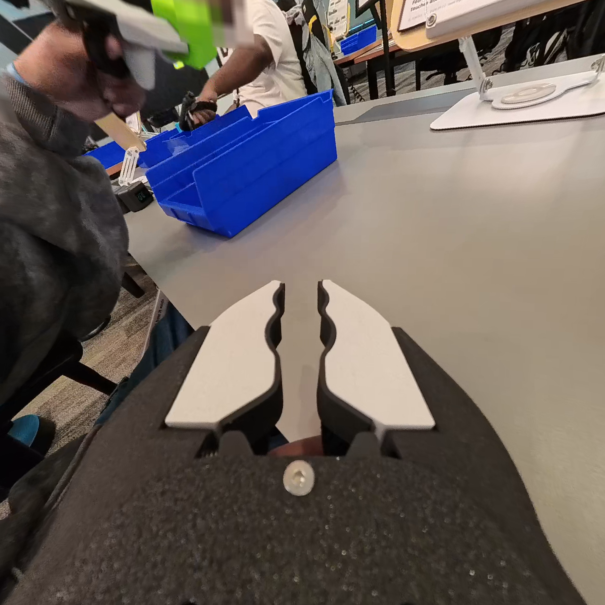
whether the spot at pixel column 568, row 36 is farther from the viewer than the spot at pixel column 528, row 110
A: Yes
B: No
A
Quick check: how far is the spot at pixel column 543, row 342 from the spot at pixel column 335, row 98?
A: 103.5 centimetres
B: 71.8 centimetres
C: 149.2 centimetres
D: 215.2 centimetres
C
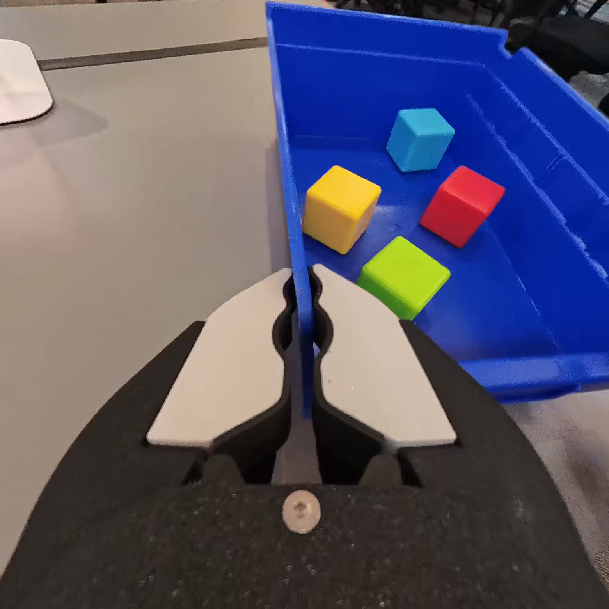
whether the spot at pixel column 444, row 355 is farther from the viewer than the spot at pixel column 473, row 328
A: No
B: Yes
A
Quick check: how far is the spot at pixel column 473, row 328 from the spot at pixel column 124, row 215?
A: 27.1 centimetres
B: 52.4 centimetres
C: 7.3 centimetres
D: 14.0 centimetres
A
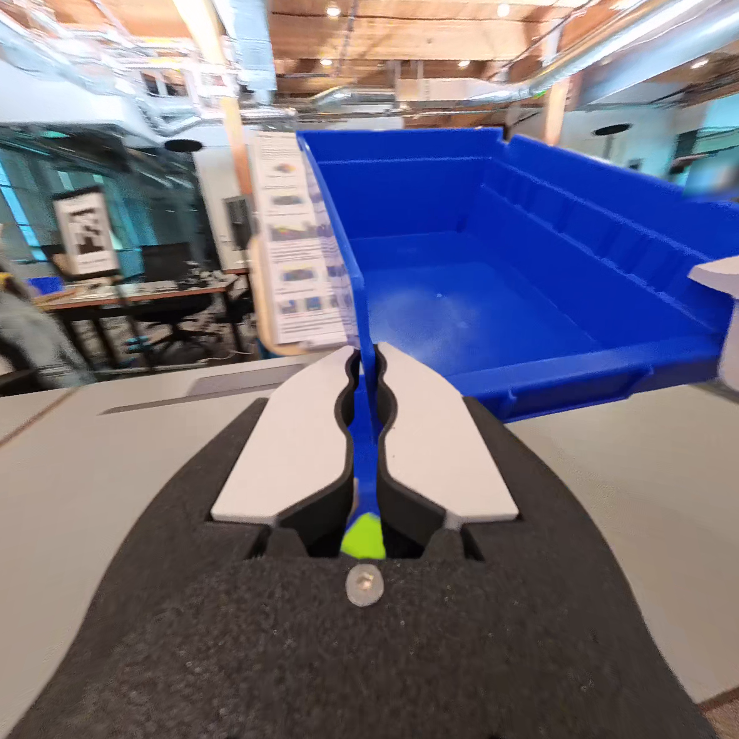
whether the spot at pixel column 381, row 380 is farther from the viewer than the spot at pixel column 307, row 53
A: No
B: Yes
A
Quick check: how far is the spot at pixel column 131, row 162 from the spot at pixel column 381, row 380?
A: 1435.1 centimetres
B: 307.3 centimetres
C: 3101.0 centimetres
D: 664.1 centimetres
D
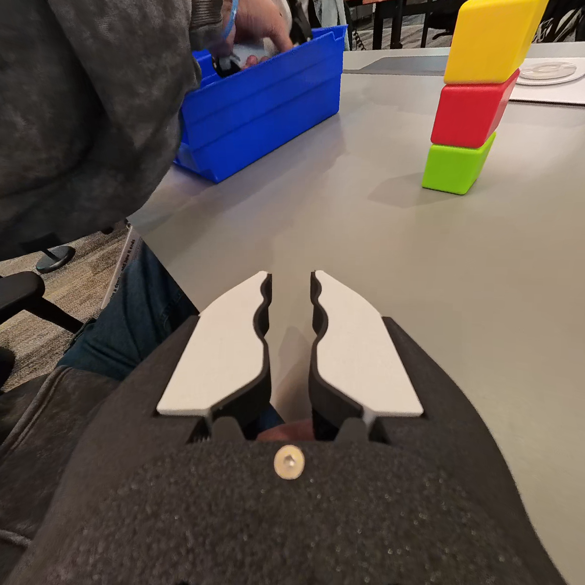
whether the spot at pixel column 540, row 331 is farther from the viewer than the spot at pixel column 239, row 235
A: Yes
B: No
B
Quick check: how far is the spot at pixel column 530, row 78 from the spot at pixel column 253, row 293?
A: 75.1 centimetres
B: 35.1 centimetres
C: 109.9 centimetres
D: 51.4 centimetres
D
